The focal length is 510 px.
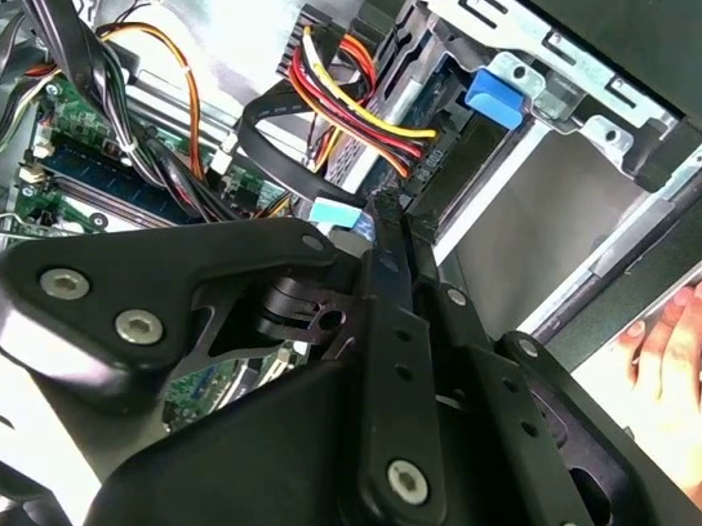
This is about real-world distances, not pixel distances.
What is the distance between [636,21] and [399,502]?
12.3 cm

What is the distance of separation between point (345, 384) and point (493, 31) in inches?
3.76

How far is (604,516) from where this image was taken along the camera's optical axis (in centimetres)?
8.9

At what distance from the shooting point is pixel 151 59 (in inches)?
11.29

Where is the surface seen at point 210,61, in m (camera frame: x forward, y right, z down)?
(0.290, -0.079, -0.115)

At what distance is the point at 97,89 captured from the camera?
0.216 meters

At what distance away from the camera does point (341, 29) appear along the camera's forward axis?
163mm

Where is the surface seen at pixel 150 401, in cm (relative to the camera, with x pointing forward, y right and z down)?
(7.1, -2.8, 1.9)

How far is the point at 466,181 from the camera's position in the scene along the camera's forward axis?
0.167 metres

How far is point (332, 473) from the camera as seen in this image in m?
0.068

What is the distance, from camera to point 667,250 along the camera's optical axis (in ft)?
0.516

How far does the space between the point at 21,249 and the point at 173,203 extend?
24.2cm

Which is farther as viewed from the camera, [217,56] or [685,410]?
[685,410]

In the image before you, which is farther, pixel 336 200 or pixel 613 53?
pixel 336 200

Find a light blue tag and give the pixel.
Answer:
(337, 214)

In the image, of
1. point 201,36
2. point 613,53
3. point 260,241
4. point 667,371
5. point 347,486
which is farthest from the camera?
point 667,371

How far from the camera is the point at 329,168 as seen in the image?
0.754 feet

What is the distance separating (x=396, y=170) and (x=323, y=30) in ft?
0.161
